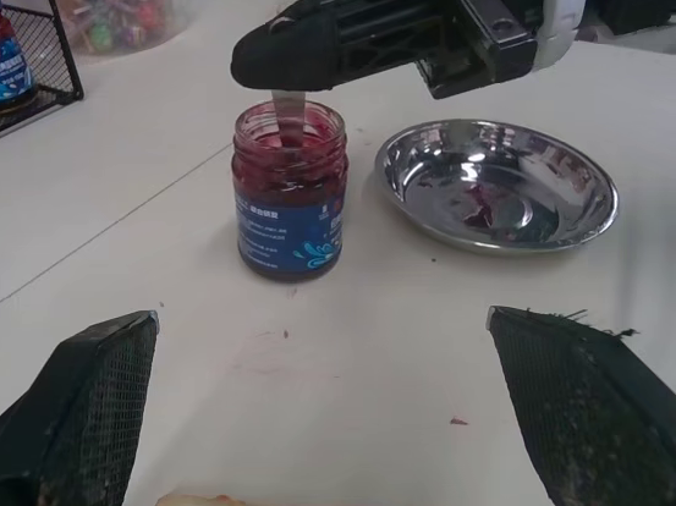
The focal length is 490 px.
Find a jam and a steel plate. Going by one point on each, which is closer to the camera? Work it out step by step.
Jam: pixel (287, 179), depth ≈ 21.4 cm
Steel plate: pixel (496, 185), depth ≈ 31.8 cm
Comparison: 21.4 < 31.8
Answer: jam
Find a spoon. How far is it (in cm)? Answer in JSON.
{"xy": [286, 104], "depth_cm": 21.4}
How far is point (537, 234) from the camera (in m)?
0.284
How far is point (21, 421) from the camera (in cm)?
6.1
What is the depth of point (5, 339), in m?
0.237
